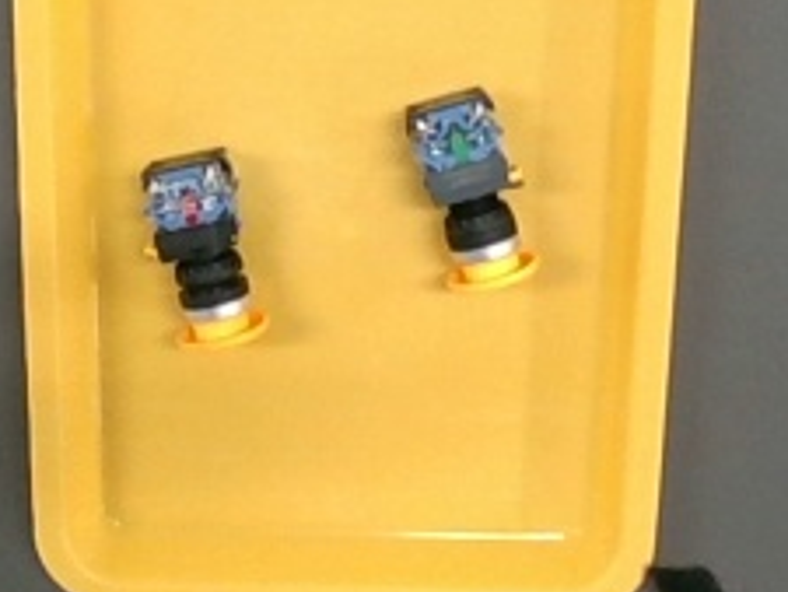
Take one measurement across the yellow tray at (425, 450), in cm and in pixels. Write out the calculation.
True span ~ 26.5 cm
Opposite edges: (23, 215), (678, 227)
Apparent span = sqrt((678 - 23)**2 + (227 - 215)**2) = 655 px
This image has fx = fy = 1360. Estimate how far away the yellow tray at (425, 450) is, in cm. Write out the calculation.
Depth = focal length * true span / apparent span = 1360 * 26.5 / 655 = 55.0 cm
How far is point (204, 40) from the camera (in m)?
0.56
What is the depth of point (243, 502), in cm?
60.4
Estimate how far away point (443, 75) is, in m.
0.56
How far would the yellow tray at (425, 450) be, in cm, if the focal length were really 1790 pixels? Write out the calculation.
Depth = focal length * true span / apparent span = 1790 * 26.5 / 655 = 72.4 cm
